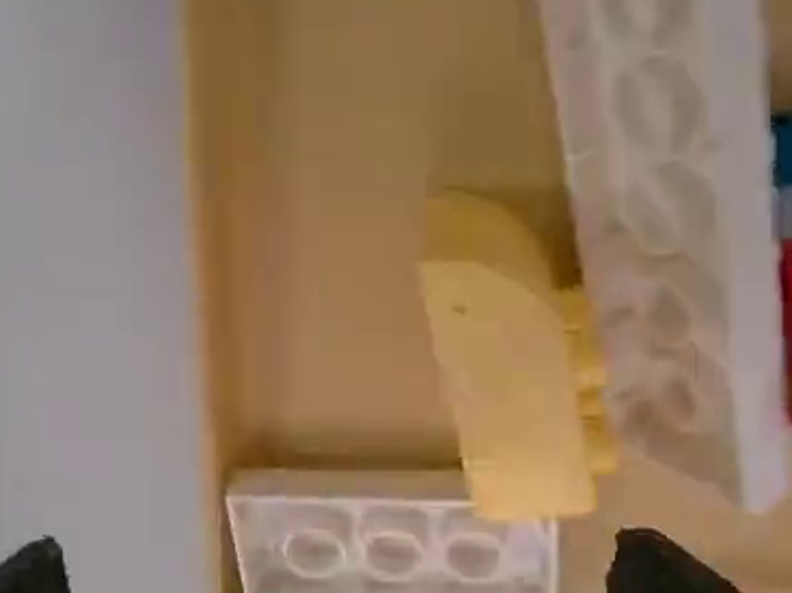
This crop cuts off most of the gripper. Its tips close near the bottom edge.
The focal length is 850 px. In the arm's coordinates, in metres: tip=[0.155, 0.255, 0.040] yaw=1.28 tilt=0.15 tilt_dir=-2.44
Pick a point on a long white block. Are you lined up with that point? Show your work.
Long white block: at (670, 180)
Spot straight below the gripper: (389, 317)
Error right in the image: about 0.044 m
Error up in the image: about 0.033 m
Image right, in the arm's axes = (cos(yaw), sin(yaw)) = (cos(1.28), sin(1.28)) = (0.287, 0.958)
Image up, in the arm's axes = (-sin(yaw), cos(yaw)) = (-0.958, 0.287)
Move = error right * image right + error up * image up = 0.044 * (0.287, 0.958) + 0.033 * (-0.958, 0.287) = (-0.019, 0.052) m
Goal = tip + move = (0.155, 0.255) + (-0.019, 0.052) = (0.136, 0.307) m
Length of the move = sqrt((-0.019)^2 + 0.052^2) = 0.055 m
Lined up (within 0.02 m)? 0.055 >= 0.02, so no
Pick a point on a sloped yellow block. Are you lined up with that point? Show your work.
Sloped yellow block: at (508, 397)
Spot straight below the gripper: (389, 317)
Error right in the image: about 0.021 m
Error up in the image: about 0.000 m
Image right, in the arm's axes = (cos(yaw), sin(yaw)) = (cos(1.28), sin(1.28)) = (0.287, 0.958)
Image up, in the arm's axes = (-sin(yaw), cos(yaw)) = (-0.958, 0.287)
Move = error right * image right + error up * image up = 0.021 * (0.287, 0.958) + 0.000 * (-0.958, 0.287) = (0.006, 0.020) m
Goal = tip + move = (0.155, 0.255) + (0.006, 0.020) = (0.161, 0.275) m
Length of the move = sqrt(0.006^2 + 0.020^2) = 0.021 m
Lined up (within 0.02 m)? 0.021 >= 0.02, so no
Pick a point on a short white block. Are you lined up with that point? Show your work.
Short white block: at (389, 546)
Spot straight below the gripper: (389, 317)
Error right in the image: about 0.001 m
Error up in the image: about -0.047 m
Image right, in the arm's axes = (cos(yaw), sin(yaw)) = (cos(1.28), sin(1.28)) = (0.287, 0.958)
Image up, in the arm's axes = (-sin(yaw), cos(yaw)) = (-0.958, 0.287)
Move = error right * image right + error up * image up = 0.001 * (0.287, 0.958) + (-0.047) * (-0.958, 0.287) = (0.045, -0.013) m
Goal = tip + move = (0.155, 0.255) + (0.045, -0.013) = (0.200, 0.242) m
Length of the move = sqrt(0.045^2 + (-0.013)^2) = 0.047 m
Lined up (within 0.02 m)? 0.047 >= 0.02, so no
